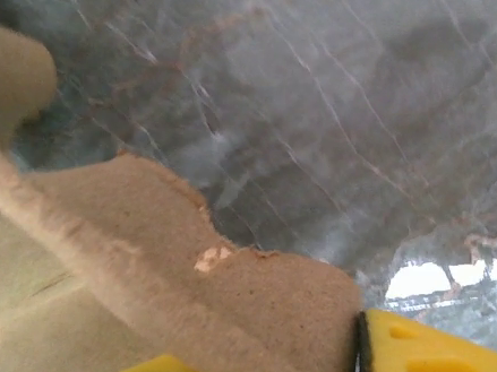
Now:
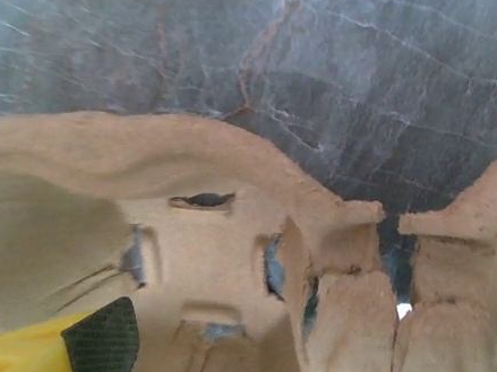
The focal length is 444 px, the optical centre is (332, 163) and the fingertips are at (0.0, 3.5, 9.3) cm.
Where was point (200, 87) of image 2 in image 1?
[149, 27]
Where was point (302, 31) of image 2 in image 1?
[252, 36]
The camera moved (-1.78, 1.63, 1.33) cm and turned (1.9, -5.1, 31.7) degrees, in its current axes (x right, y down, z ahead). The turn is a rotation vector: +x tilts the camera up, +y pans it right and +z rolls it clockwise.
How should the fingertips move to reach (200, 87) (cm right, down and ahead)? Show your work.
In image 1: (149, 27)
Lens distortion: small
Corrected for the turn = (149, 27) rotated by (-1.9, 5.1, -31.7) degrees = (155, 148)
Shift in y = 148 - 87 = 61 px
Pixels from centre = 148 - 163 = -15 px
Depth = (focal length * move down - pixels from centre * move ahead) / shift = (444 * 1.63 - (-15) * 1.33) / 61 = (723.72 - (-19.95)) / 61 = 743.67 / 61 = 12.2 cm
Right of the camera = (x - centre x) * depth / focal length = (200 - 332) * 12.2 / 444 = -3.6 cm
Down from the camera = (y - centre y) * depth / focal length = (87 - 163) * 12.2 / 444 = -2.1 cm
Offset = (right, down, depth) - fingertips = (-3.6, -2.1, 12.2) - (0.0, 3.5, 9.3) = (-3.6, -5.6, 2.9) cm
Between the fingers? no
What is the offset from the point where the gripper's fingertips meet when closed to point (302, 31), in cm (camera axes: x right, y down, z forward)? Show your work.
In image 1: (252, 36)
Lens distortion: small
Corrected for the turn = (252, 36) rotated by (-1.9, 5.1, -31.7) degrees = (241, 102)
Shift in y = 102 - 31 = 71 px
Pixels from centre = 102 - 163 = -61 px
Depth = (focal length * move down - pixels from centre * move ahead) / shift = (444 * 1.63 - (-61) * 1.33) / 71 = (723.72 - (-81.13)) / 71 = 804.85 / 71 = 11.3 cm
Right of the camera = (x - centre x) * depth / focal length = (302 - 332) * 11.3 / 444 = -0.8 cm
Down from the camera = (y - centre y) * depth / focal length = (31 - 163) * 11.3 / 444 = -3.4 cm
Offset = (right, down, depth) - fingertips = (-0.8, -3.4, 11.3) - (0.0, 3.5, 9.3) = (-0.8, -6.9, 2.0) cm
Between the fingers? no
